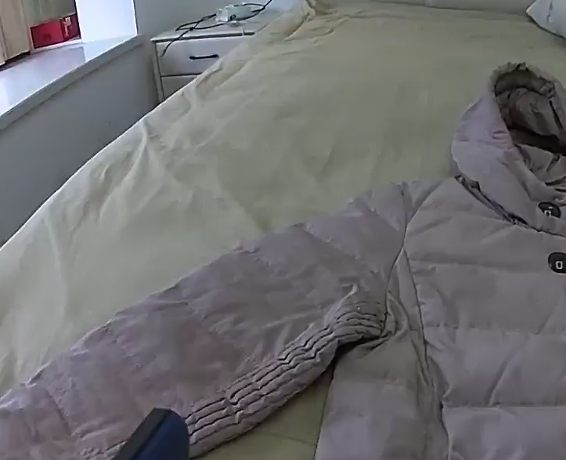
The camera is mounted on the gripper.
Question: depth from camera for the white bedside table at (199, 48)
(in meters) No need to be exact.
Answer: 1.65 meters

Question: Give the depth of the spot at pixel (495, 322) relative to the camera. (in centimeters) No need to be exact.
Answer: 32 centimeters

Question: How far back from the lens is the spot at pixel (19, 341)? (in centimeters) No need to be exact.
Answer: 37 centimeters

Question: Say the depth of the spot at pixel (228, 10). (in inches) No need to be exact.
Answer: 70 inches

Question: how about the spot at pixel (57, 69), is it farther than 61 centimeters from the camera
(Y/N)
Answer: Y

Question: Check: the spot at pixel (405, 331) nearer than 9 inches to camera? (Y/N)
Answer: N

